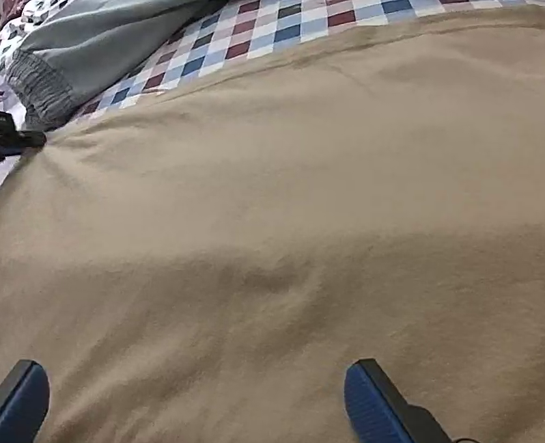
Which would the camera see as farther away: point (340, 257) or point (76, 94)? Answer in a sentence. Ranking point (340, 257) and point (76, 94) by depth, the farther comes out as point (76, 94).
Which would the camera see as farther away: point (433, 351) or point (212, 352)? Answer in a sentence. Ranking point (433, 351) and point (212, 352) by depth, the farther comes out as point (212, 352).
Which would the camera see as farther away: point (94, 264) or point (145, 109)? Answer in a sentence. Ranking point (94, 264) and point (145, 109) by depth, the farther comes out as point (145, 109).
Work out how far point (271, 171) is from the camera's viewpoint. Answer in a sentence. The estimated depth of point (271, 171) from the camera is 210 mm.
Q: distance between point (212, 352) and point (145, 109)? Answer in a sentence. Going straight from point (212, 352) to point (145, 109) covers 244 mm.
